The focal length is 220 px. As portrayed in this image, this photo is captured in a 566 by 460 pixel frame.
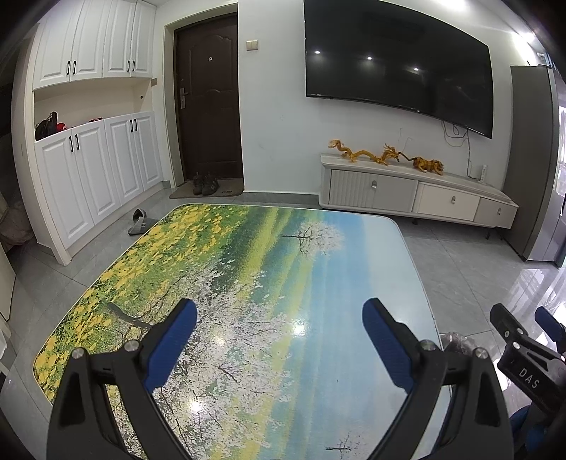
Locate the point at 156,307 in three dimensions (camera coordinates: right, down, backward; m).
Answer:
(-0.184, 0.102, -0.274)

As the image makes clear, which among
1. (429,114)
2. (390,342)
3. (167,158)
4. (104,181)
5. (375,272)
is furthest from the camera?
(167,158)

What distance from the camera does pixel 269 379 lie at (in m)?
0.194

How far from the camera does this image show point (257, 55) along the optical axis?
44.40 inches

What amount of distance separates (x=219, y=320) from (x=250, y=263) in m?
0.124

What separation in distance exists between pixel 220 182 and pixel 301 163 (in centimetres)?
107.0

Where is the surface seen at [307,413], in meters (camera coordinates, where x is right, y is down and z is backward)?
(0.026, 0.169, -0.159)

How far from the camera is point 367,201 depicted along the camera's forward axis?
1.282 metres

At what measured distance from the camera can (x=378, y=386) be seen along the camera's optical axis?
174mm

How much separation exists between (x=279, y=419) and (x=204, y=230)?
0.396 metres

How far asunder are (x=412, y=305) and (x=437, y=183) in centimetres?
128.2

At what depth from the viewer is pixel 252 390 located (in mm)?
182

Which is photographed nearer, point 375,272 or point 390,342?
point 390,342

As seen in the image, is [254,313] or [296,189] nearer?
[254,313]

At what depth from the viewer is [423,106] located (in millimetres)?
1053

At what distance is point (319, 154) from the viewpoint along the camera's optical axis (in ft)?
4.798

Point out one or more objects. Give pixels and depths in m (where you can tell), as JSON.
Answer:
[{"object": "slipper", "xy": [140, 220], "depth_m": 1.371}, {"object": "table", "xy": [247, 283], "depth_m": 0.321}, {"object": "dark door", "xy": [209, 103], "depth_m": 1.909}, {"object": "bin liner", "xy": [460, 341]}]

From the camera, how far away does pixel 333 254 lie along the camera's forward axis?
37.3 cm
